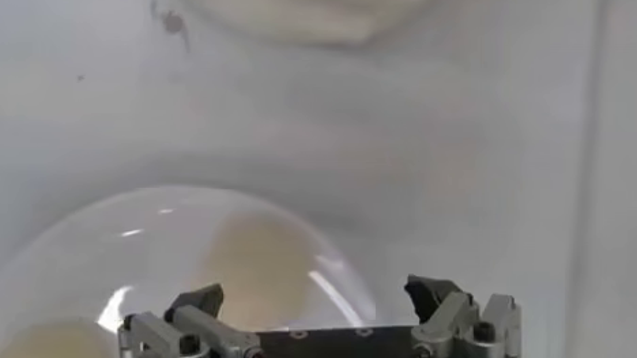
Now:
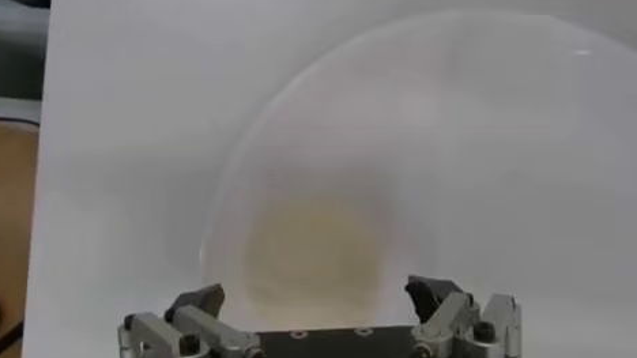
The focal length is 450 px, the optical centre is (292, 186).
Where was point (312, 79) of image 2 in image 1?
[70, 215]
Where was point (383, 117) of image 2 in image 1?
[127, 251]
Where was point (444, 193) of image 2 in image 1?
hidden
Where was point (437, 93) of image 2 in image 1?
[174, 233]
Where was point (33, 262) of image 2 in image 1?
out of view
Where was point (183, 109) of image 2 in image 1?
out of view
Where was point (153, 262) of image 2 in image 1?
out of view
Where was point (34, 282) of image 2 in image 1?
out of view
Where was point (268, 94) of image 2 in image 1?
[32, 224]
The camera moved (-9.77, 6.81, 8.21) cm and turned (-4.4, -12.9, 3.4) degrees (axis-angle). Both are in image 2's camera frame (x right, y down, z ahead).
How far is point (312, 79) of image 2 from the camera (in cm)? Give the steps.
Match in image 1: (70, 215)
Lens distortion: small
Corrected for the turn = (70, 215) rotated by (4.4, 12.9, -3.4) degrees = (186, 189)
Parallax in x = 186 − 312 = -126 px
Pixels from centre = 186 − 292 = -106 px
Depth = (focal length × move right − pixels from centre × move ahead) ÷ parallax = (450 × (-9.77) − (-106) × 8.21) ÷ (-126) = (-4396.5 − (-870.26)) ÷ (-126) = -3526.24 ÷ (-126) = 28.0 cm
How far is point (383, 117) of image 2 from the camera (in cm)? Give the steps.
Match in image 1: (127, 251)
Lens distortion: small
Corrected for the turn = (127, 251) rotated by (4.4, 12.9, -3.4) degrees = (239, 220)
Parallax in x = 239 − 383 = -144 px
Pixels from centre = 239 − 292 = -53 px
Depth = (focal length × move right − pixels from centre × move ahead) ÷ parallax = (450 × (-9.77) − (-53) × 8.21) ÷ (-144) = (-4396.5 − (-435.13)) ÷ (-144) = -3961.37 ÷ (-144) = 27.5 cm
